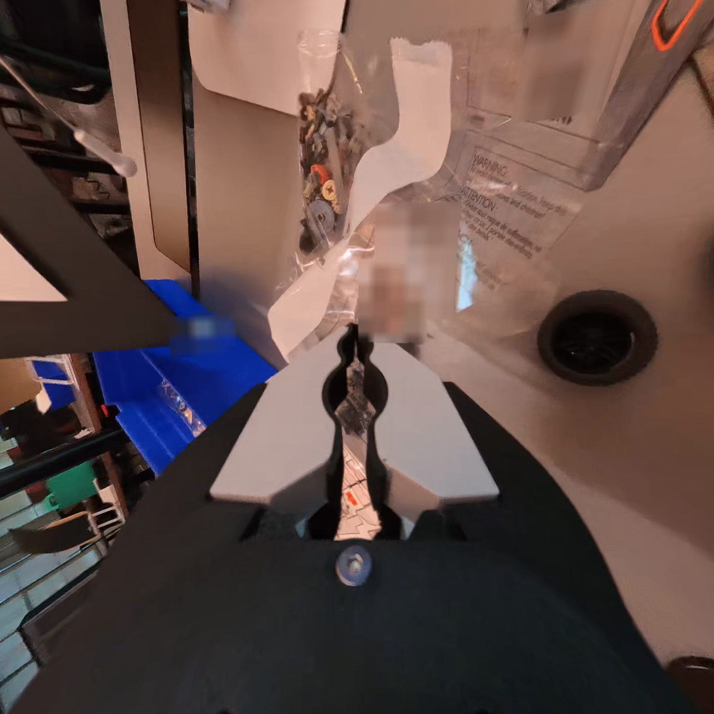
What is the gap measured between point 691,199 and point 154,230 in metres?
0.510

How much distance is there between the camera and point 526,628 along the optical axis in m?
0.043

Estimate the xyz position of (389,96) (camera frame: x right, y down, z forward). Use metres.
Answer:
(0.019, -0.154, 0.177)

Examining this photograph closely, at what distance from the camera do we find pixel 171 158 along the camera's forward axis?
330mm

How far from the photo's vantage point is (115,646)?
0.134 feet

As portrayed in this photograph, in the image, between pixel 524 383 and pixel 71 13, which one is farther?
pixel 71 13

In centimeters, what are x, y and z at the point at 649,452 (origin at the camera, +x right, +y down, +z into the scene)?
(15.1, 4.9, 15.5)

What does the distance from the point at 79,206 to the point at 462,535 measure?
2.066 m

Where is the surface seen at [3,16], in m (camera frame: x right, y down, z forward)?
(-0.785, -0.754, 0.664)

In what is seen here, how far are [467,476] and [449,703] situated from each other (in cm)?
3.7

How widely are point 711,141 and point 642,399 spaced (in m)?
0.110

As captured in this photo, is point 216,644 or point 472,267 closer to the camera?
point 216,644

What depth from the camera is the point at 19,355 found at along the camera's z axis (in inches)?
10.91

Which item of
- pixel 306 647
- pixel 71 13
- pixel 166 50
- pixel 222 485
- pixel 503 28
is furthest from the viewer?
pixel 71 13

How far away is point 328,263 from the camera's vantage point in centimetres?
16.2

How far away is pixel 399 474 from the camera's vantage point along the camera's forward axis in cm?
6.7

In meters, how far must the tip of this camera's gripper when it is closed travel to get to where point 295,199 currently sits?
0.153

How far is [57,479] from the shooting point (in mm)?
2158

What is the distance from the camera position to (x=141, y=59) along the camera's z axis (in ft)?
1.009

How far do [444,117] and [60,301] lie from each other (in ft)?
0.929

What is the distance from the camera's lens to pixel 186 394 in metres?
0.253

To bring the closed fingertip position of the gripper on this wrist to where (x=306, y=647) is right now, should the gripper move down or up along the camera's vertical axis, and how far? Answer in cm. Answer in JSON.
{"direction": "down", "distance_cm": 5.5}

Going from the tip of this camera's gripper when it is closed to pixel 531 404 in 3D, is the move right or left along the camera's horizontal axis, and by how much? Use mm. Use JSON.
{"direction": "right", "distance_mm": 106}

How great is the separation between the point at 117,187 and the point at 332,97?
216.5 centimetres

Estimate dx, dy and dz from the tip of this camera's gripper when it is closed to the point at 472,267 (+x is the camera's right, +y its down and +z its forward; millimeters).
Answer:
(69, -38, 27)

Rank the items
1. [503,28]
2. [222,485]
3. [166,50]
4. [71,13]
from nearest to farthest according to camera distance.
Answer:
[222,485] → [503,28] → [166,50] → [71,13]

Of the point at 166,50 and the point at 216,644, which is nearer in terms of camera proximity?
the point at 216,644
